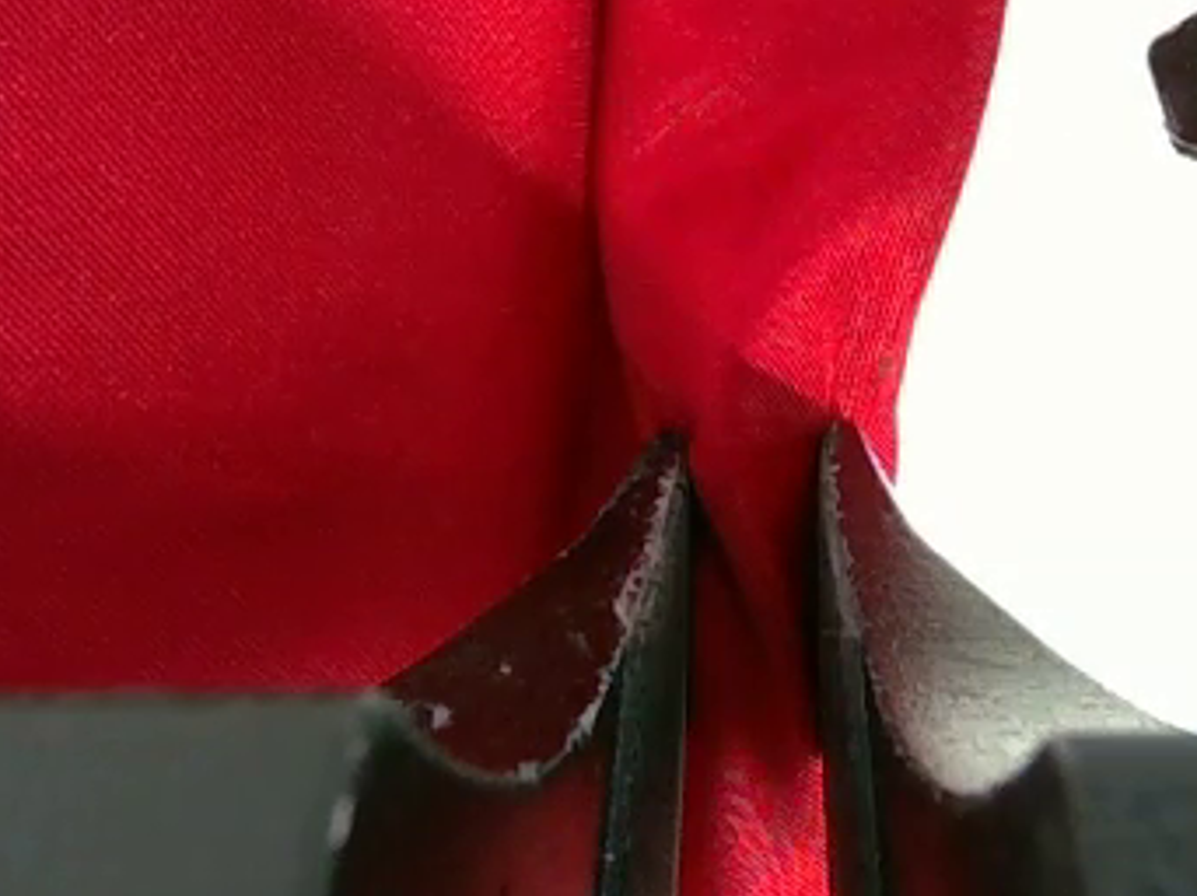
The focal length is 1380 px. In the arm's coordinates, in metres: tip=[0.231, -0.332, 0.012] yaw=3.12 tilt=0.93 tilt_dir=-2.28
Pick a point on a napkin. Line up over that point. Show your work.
Napkin: pixel (145, 64)
Spot straight below the gripper: (699, 433)
Gap right in the picture ≈ -0.057 m
Gap up in the picture ≈ 0.043 m
Picture right, in the arm's axes = (cos(yaw), sin(yaw)) = (cos(3.12), sin(3.12)) = (-1.000, 0.022)
Picture up, in the arm's axes = (-sin(yaw), cos(yaw)) = (-0.022, -1.000)
Move = gap right × picture right + gap up × picture up = -0.057 × (-1.000, 0.022) + 0.043 × (-0.022, -1.000) = (0.056, -0.044) m
New position = tip + move = (0.231, -0.332) + (0.056, -0.044) = (0.287, -0.376) m
Length of the move = √(0.056² + (-0.044)²) = 0.071 m
Lined up to begin with (within 0.02 m)? 0.071 ≥ 0.02, so no
